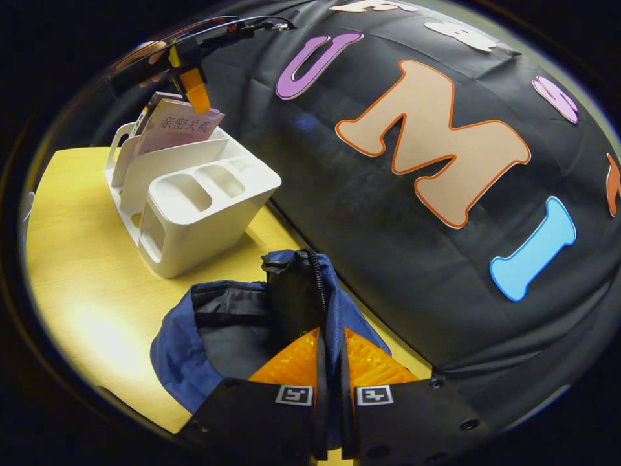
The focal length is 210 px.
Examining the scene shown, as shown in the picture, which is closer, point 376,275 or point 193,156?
point 193,156

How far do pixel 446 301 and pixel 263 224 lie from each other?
52.5 cm

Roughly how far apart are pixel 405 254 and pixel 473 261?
6.15 inches

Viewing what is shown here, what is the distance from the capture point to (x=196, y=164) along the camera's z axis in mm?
363

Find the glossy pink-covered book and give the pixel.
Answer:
[176, 129]

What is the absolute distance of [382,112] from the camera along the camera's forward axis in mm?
334

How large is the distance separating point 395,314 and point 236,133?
82.4cm

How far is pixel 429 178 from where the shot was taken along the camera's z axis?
13.21 inches

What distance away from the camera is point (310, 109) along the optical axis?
16.83 inches

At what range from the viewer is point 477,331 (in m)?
0.338

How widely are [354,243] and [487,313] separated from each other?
0.397m

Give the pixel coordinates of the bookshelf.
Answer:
[204,208]

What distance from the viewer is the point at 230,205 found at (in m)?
0.276

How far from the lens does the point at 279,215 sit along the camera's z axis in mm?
652

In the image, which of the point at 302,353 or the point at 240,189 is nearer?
the point at 302,353

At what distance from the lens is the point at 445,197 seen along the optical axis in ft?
1.081

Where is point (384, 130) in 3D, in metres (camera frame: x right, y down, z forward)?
(0.142, -0.236, 0.347)

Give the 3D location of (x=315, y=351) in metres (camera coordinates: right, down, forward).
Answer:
(0.001, 0.077, 0.101)

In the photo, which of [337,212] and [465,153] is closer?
[465,153]
